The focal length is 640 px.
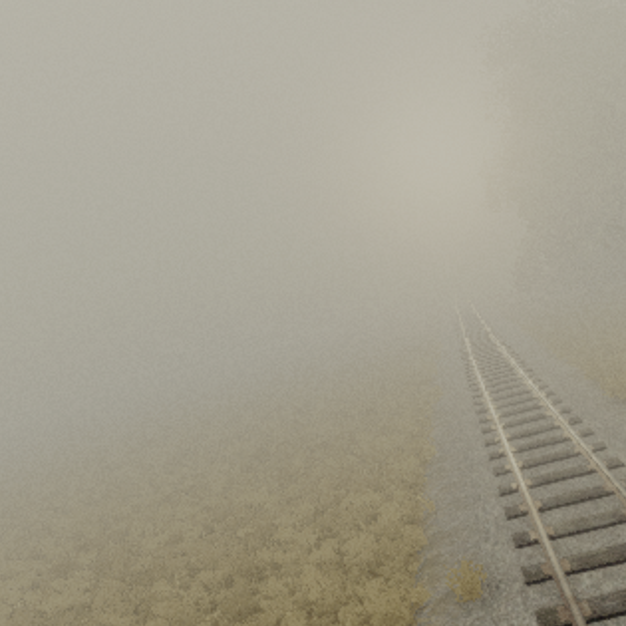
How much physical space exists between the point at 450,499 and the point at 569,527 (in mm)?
3744

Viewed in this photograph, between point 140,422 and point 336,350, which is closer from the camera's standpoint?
point 140,422

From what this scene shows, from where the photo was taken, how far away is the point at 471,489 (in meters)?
13.0

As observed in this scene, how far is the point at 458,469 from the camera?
48.2 ft

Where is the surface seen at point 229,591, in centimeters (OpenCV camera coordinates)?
(-164, 561, 1251)

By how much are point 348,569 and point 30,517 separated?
17.1m

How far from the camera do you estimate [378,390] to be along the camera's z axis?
3109 cm

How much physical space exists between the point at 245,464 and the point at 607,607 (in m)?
17.3

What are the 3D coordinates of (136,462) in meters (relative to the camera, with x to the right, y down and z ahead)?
(-8.27, 7.34, 31.53)

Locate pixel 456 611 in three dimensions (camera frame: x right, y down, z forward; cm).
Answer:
(204, 429, 845)

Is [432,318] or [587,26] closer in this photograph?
[587,26]

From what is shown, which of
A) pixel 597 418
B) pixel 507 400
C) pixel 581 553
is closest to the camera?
pixel 581 553

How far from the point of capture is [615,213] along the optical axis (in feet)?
111

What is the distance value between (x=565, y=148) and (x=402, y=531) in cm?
3105

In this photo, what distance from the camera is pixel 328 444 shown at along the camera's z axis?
22003 millimetres

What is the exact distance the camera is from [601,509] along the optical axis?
9.77m

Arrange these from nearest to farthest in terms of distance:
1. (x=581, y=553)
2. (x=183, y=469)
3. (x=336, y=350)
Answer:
(x=581, y=553) → (x=183, y=469) → (x=336, y=350)

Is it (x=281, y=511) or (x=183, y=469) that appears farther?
(x=183, y=469)

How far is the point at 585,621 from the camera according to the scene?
22.4 feet

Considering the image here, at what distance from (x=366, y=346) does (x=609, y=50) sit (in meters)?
30.5
